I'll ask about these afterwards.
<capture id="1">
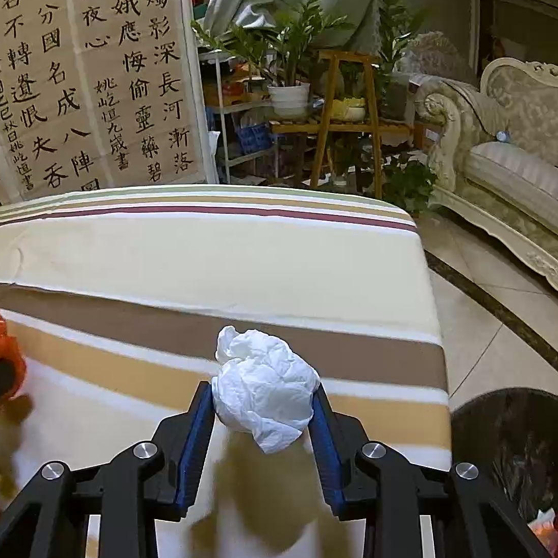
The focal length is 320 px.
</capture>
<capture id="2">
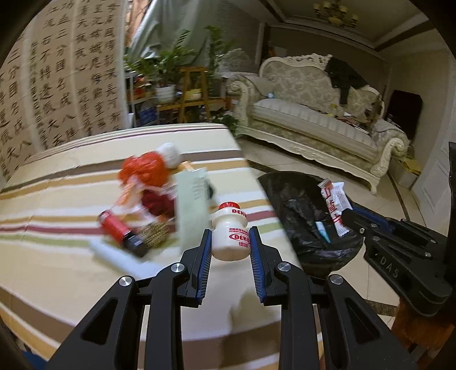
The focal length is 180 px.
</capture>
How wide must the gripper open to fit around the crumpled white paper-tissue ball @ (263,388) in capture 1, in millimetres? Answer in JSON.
{"answer_mm": 36}

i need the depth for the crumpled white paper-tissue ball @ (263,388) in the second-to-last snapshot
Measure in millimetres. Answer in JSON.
{"answer_mm": 102}

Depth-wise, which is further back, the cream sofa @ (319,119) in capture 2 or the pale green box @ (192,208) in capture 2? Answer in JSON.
{"answer": "cream sofa"}

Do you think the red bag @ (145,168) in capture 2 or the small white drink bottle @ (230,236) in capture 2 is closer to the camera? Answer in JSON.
{"answer": "small white drink bottle"}

